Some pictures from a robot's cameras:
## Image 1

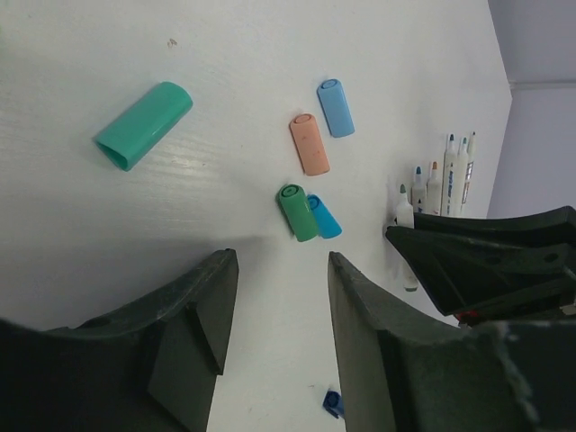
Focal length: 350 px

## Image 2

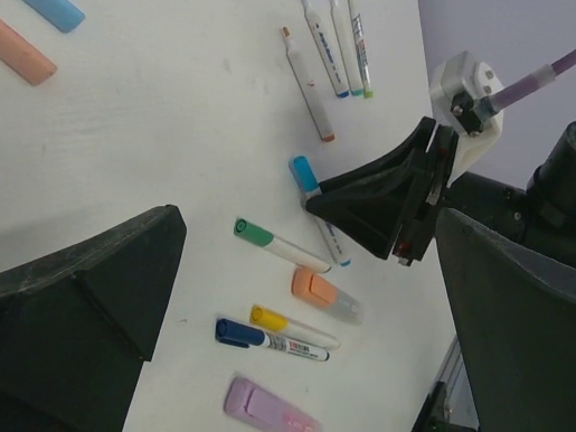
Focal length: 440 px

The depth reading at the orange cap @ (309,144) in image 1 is 17.3 cm.
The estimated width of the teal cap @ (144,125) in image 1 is 1.2 cm.
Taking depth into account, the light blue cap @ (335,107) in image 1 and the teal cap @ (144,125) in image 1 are 11.0 cm apart.
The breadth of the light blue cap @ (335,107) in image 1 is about 1.4 cm.
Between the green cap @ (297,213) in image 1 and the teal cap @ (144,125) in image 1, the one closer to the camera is the teal cap.
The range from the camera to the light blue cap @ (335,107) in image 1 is 18.6 cm.
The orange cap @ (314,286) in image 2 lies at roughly 35.7 cm from the camera.
